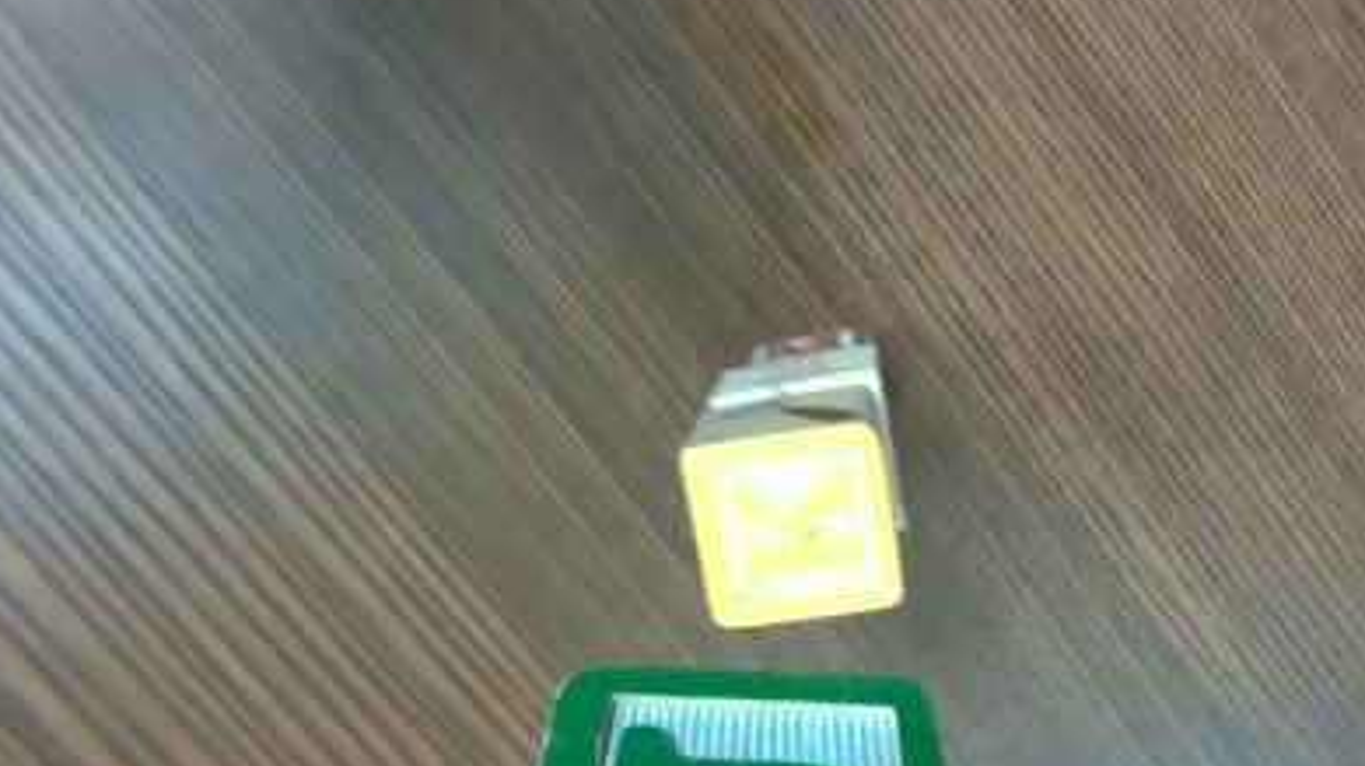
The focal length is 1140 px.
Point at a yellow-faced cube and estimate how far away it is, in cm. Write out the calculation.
Location: (789, 477)
Edge pixels: (694, 525), (895, 497)
Apparent span = √((895 − 694)² + (525 − 497)²) = 203 px
Physical span ≈ 3.1 cm
Depth = focal length × physical span ÷ apparent span = 1140 × 3.1 ÷ 203 = 17.4 cm
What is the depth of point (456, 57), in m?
0.25
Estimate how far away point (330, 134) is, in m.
0.26
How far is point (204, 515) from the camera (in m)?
0.29
